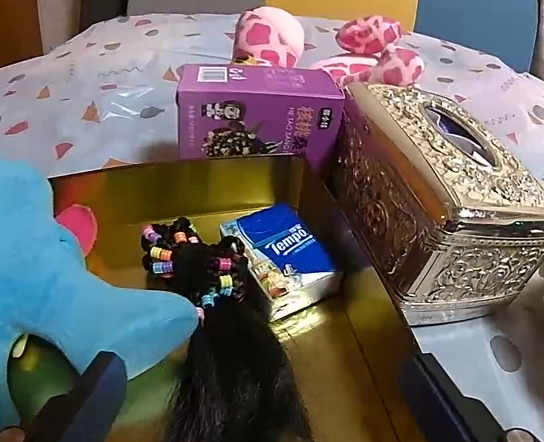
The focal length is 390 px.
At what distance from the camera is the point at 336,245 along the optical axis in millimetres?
247

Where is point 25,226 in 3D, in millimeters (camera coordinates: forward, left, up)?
(183, 133, -1)

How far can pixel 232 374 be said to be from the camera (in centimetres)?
18.2

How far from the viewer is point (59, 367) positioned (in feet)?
0.635

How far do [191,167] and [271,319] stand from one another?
4.83 inches

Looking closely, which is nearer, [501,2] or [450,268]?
[450,268]

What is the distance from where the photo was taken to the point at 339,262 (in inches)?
9.73

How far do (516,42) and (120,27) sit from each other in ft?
3.297

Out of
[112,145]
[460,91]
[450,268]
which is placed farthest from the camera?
[460,91]

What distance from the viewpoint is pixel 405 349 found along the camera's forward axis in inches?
7.02

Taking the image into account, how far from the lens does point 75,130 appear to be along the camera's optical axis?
0.393m

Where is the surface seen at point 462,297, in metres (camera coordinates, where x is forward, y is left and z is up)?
(0.224, -0.121, -0.047)

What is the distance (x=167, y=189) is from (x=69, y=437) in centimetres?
23.0

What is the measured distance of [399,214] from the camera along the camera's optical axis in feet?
0.719

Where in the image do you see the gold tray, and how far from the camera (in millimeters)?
(369,337), 213 millimeters

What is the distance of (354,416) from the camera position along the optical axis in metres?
0.193

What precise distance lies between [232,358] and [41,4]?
1.543m

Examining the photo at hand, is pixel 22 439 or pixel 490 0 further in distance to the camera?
pixel 490 0
